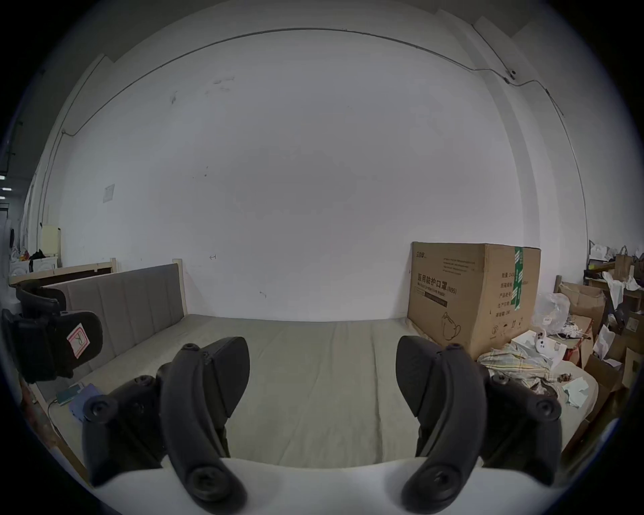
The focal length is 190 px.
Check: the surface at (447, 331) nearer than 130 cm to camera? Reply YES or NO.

YES

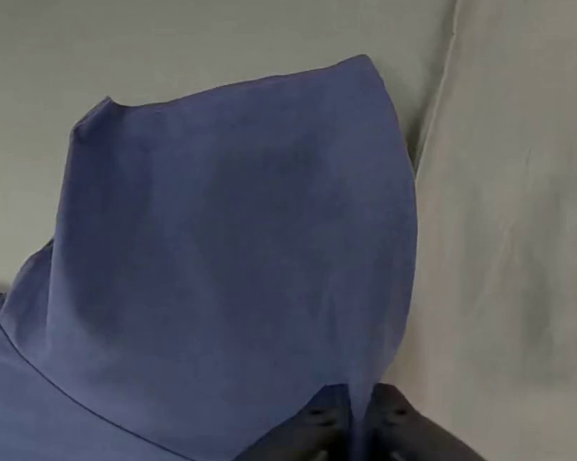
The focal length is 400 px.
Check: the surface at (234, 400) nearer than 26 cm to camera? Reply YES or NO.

YES

